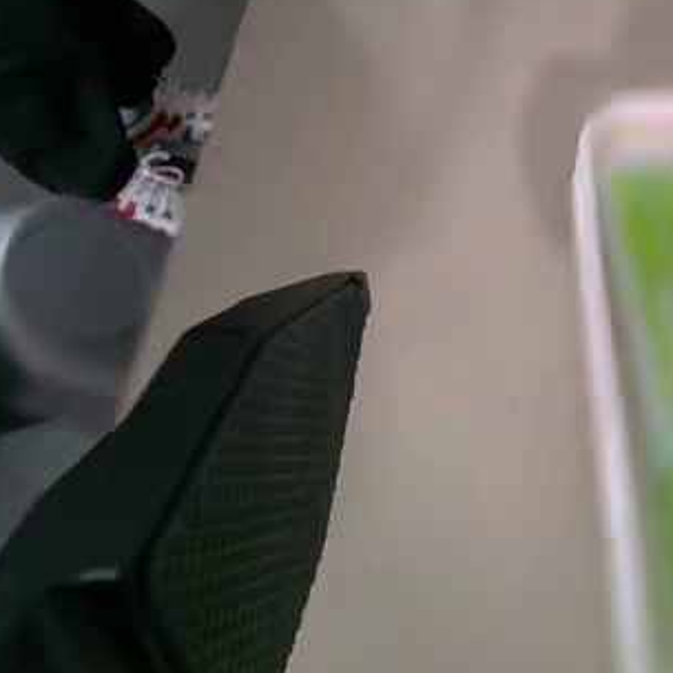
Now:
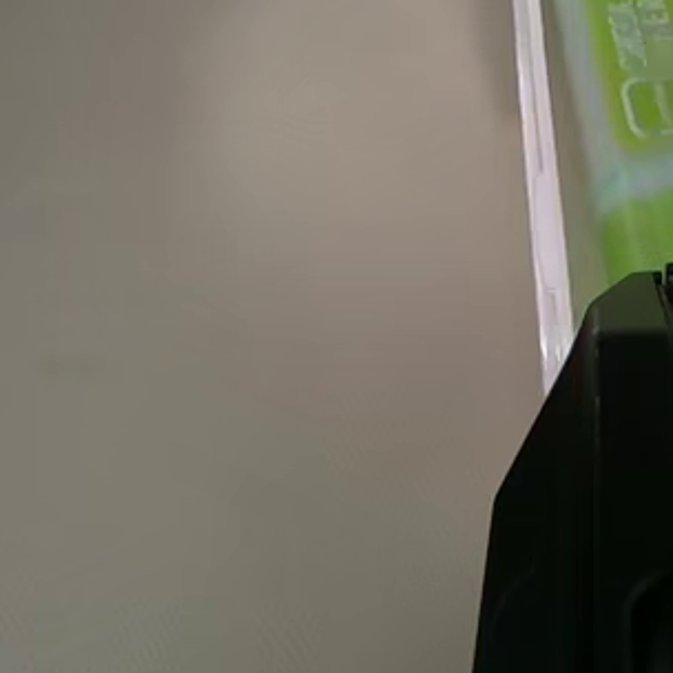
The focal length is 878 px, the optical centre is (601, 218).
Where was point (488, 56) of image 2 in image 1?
[565, 321]
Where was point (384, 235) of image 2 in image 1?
[489, 474]
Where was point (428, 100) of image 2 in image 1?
[520, 359]
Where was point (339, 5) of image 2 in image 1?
[449, 281]
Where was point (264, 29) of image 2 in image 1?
[392, 303]
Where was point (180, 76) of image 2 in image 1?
hidden
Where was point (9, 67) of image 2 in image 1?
hidden
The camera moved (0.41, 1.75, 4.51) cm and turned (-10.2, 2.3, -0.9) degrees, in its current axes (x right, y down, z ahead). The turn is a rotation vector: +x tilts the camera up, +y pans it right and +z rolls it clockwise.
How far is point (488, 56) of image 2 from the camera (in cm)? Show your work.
Match in image 1: (565, 321)
Lens distortion: small
Without the rotation = (565, 321) rotated by (10.2, -2.3, 0.9) degrees = (529, 163)
Disparity in y = 163 - 56 = 107 px
Pixels from centre = 163 - 218 = -55 px
Depth = (focal length · move down - pixels from centre · move ahead) / disparity = (878 · 1.75 - (-55) · 4.51) / 107 = (1536.5 - (-248.05)) / 107 = 1784.55 / 107 = 16.7 cm
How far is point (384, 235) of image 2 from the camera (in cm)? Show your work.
Match in image 1: (489, 474)
Lens distortion: small
Without the rotation = (489, 474) rotated by (10.2, -2.3, 0.9) degrees = (455, 310)
Disparity in y = 310 - 235 = 75 px
Pixels from centre = 310 - 218 = 92 px
Depth = (focal length · move down - pixels from centre · move ahead) / disparity = (878 · 1.75 - 92 · 4.51) / 75 = (1536.5 - 414.92) / 75 = 1121.58 / 75 = 15.0 cm
